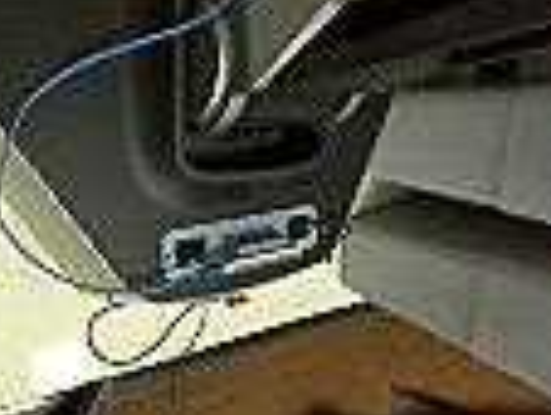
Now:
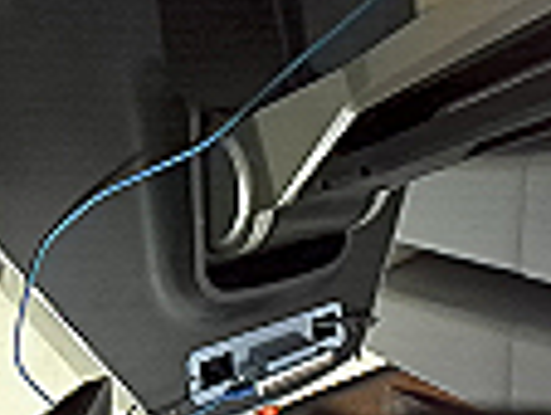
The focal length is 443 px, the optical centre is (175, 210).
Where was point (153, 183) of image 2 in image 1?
[138, 56]
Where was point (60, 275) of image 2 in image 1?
[41, 138]
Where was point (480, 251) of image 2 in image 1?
[459, 187]
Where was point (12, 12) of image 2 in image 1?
out of view
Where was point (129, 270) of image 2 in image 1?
[109, 141]
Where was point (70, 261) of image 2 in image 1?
[51, 124]
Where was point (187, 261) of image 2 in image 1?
[166, 136]
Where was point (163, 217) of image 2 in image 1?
[144, 91]
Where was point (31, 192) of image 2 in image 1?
[14, 50]
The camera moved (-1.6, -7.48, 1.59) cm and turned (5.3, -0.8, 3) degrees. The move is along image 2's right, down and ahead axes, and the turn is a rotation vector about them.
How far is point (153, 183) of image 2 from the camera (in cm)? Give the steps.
Same point in image 1: (138, 56)
Lens distortion: small
Without the rotation = (138, 56) rotated by (-5.3, 0.8, -3) degrees = (138, 103)
Shift in y = 103 − 183 = -80 px
Pixels from centre = 103 − 210 = -107 px
Depth = (focal length × move down − pixels from centre × move ahead) / shift = (443 × (-7.48) − (-107) × 1.59) / (-80) = (-3313.64 − (-170.13)) / (-80) = -3143.51 / (-80) = 39.3 cm
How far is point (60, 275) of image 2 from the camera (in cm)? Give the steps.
Same point in image 1: (41, 138)
Lens distortion: small
Without the rotation = (41, 138) rotated by (-5.3, 0.8, -3) degrees = (47, 187)
Shift in y = 187 − 275 = -88 px
Pixels from centre = 187 − 210 = -23 px
Depth = (focal length × move down − pixels from centre × move ahead) / shift = (443 × (-7.48) − (-23) × 1.59) / (-88) = (-3313.64 − (-36.57)) / (-88) = -3277.07 / (-88) = 37.2 cm
